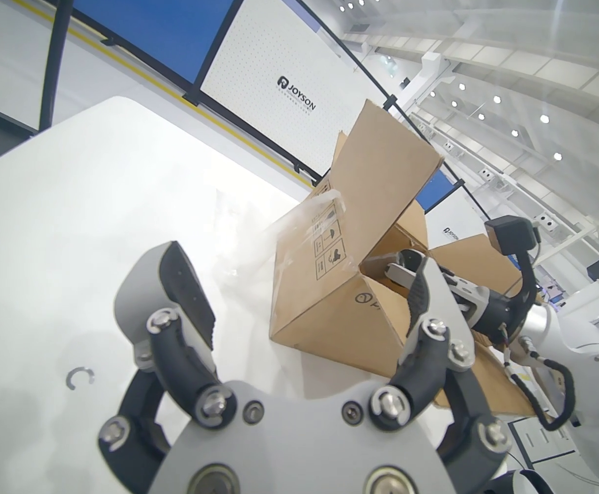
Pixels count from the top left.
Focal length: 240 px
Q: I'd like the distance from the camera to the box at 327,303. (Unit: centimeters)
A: Somewhere near 24.9 centimeters.
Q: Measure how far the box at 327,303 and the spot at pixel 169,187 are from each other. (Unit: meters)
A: Straight line: 0.299 meters.
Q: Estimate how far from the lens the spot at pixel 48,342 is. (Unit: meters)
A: Approximately 0.173 meters.
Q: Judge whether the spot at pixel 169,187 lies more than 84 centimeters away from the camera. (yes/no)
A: No
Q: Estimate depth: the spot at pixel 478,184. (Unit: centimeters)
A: I'd say 656.9 centimeters.
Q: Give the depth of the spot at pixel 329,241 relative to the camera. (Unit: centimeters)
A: Roughly 28.5 centimeters from the viewpoint.
